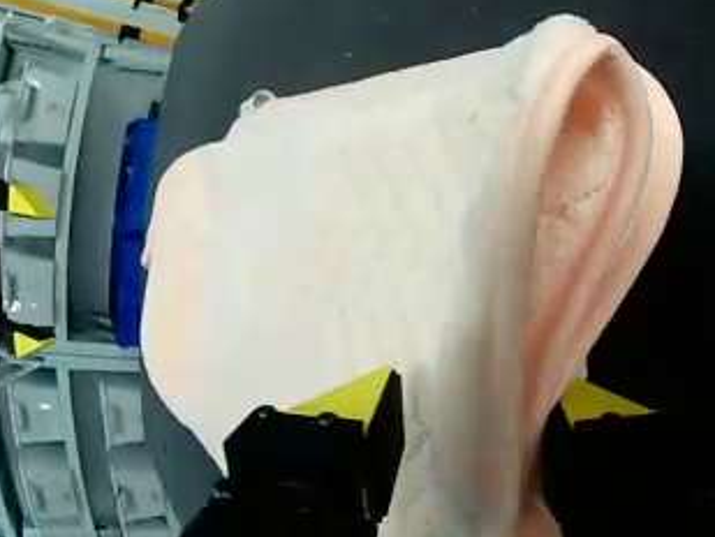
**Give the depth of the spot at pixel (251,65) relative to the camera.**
Roughly 337 millimetres

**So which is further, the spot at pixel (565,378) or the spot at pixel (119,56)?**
The spot at pixel (119,56)

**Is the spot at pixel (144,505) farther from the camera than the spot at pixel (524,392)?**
Yes

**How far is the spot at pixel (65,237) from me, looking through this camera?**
Roughly 1544 millimetres

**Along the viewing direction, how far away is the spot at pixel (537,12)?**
Roughly 127 millimetres

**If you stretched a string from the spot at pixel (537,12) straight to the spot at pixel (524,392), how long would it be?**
Roughly 112 millimetres

